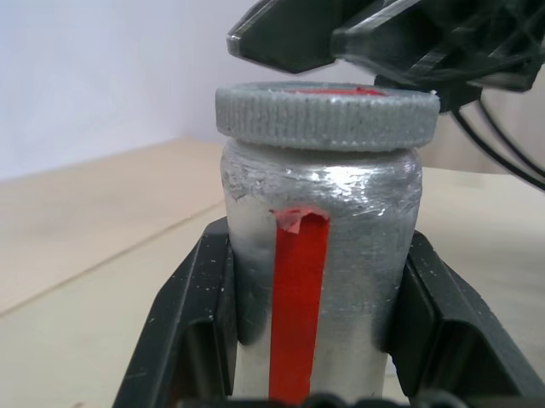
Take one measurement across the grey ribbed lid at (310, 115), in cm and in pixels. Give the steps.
Physical size ≈ 4.1 cm
Edges: (216, 112), (436, 120)
Size in the image = √((436 − 216)² + (120 − 112)²) = 220 px
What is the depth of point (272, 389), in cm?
7.2
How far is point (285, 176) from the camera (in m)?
0.060
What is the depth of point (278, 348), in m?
0.068
